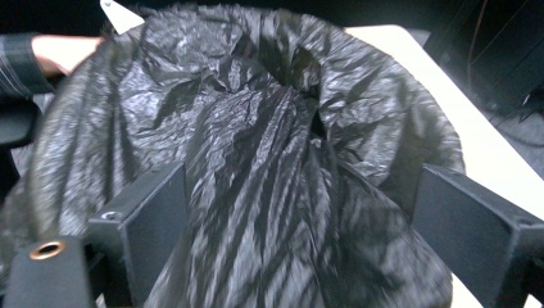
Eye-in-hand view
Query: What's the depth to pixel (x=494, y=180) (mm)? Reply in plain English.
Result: Looks like 388mm.
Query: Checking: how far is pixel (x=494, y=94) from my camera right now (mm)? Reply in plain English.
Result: That's 1435mm.
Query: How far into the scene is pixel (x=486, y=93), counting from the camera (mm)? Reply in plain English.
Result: 1459mm.
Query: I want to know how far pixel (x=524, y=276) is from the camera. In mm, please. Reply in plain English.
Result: 62mm or so.
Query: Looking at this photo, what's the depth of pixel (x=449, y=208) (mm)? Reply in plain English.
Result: Its depth is about 81mm.
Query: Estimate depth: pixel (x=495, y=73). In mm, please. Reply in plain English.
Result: The depth is 1384mm.
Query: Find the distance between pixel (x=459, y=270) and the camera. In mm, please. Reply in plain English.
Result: It's about 76mm away.
